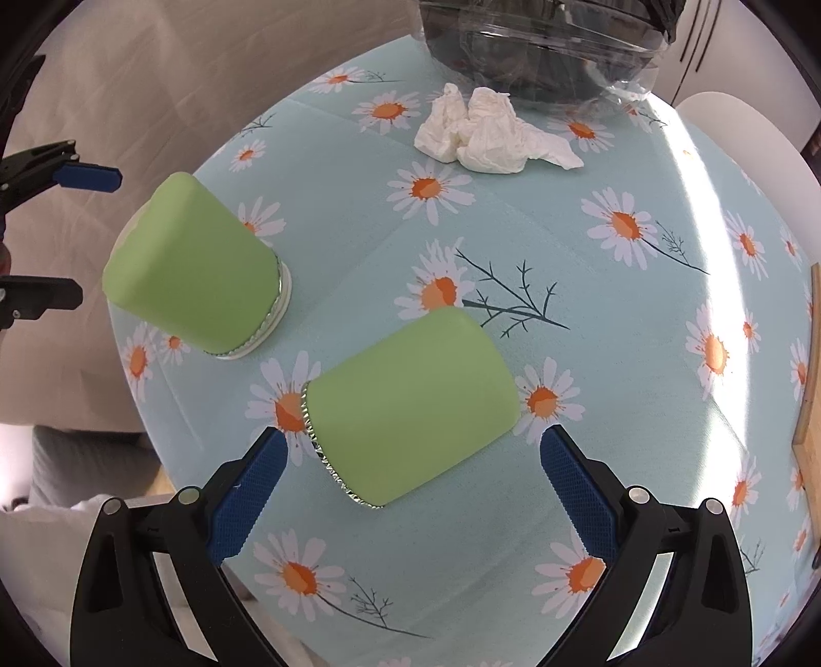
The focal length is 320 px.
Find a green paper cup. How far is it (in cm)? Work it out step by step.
Position in the image: (403, 411)
Edge pixels: (321, 458), (500, 356)
Apparent span = sqrt((500 - 321)^2 + (458 - 356)^2) = 206 px
True span: about 8.3 cm
Depth = focal length * true span / apparent span = 320 * 8.3 / 206 = 12.9 cm
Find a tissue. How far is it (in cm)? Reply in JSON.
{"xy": [483, 135], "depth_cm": 15.2}
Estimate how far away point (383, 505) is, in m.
0.129
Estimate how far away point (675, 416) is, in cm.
12.7
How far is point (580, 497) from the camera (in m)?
0.077
